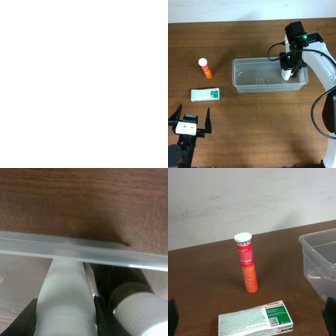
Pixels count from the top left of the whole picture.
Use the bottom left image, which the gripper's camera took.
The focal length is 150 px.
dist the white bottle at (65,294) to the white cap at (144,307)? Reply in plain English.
From the white bottle at (65,294) to the white cap at (144,307) it is 3.9 cm.
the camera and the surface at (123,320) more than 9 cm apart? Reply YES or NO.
NO.
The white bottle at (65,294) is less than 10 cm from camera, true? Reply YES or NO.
YES.
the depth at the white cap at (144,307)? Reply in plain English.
Measured from the camera, the white cap at (144,307) is 6.9 cm away.
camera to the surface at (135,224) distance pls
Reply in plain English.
In this image, the depth of the surface at (135,224) is roughly 17.0 cm.
